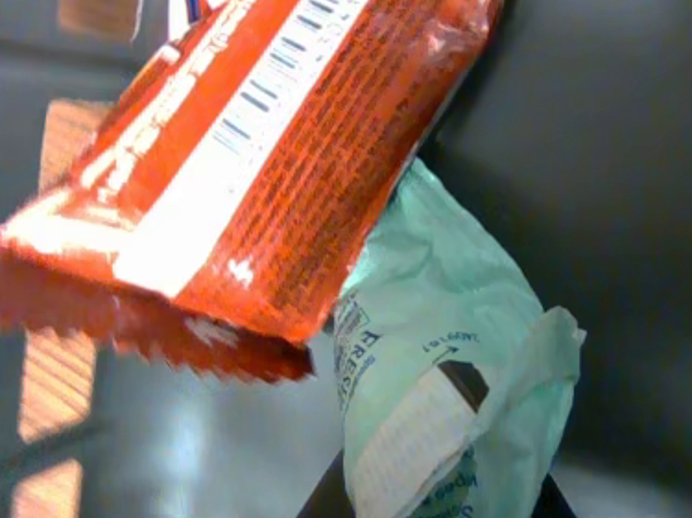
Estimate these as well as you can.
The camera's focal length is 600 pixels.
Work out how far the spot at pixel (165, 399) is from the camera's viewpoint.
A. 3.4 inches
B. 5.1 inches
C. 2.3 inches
B.
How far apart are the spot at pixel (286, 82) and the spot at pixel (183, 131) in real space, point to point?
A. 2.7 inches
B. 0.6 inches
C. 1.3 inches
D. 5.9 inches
B.
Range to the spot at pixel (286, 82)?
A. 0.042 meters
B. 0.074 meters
B.
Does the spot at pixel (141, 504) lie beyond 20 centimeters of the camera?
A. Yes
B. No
B.
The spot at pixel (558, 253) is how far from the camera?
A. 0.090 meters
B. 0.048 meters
A.
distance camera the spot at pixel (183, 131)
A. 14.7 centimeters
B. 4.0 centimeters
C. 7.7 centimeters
C.
